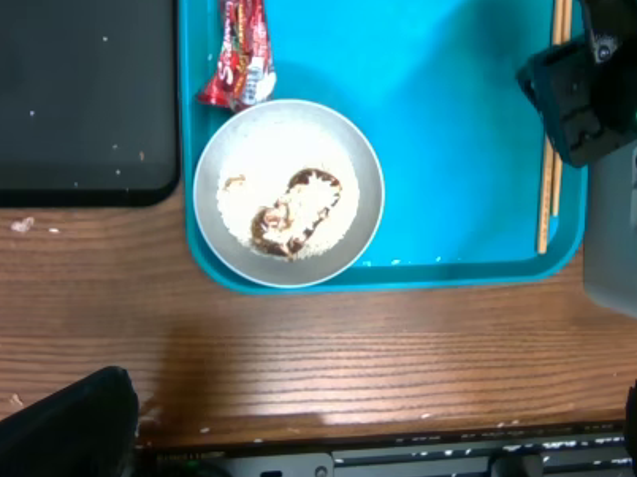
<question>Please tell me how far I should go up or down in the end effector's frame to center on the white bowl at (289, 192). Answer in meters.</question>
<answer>down 0.068</answer>
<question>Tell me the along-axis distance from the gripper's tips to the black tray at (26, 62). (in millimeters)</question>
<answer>264</answer>
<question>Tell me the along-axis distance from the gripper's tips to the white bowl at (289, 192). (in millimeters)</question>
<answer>247</answer>
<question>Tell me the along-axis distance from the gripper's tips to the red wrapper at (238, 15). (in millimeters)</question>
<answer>268</answer>
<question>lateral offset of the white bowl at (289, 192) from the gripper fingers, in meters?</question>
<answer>left 0.063</answer>
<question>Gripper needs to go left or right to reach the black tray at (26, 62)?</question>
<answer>left</answer>
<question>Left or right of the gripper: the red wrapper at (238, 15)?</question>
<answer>left</answer>
